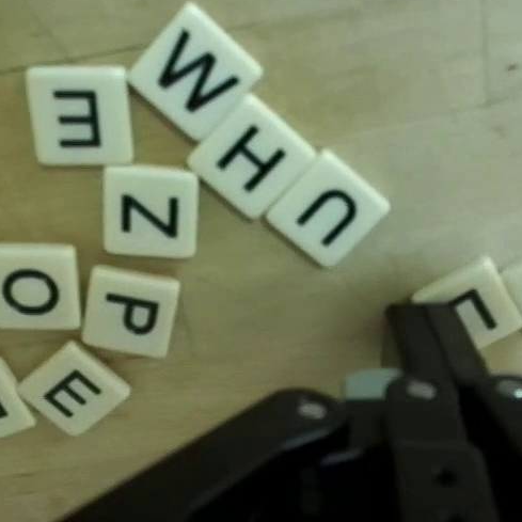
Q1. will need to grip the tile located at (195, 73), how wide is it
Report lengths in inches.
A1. Something like 0.7 inches.

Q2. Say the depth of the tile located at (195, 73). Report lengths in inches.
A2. 5.7 inches.

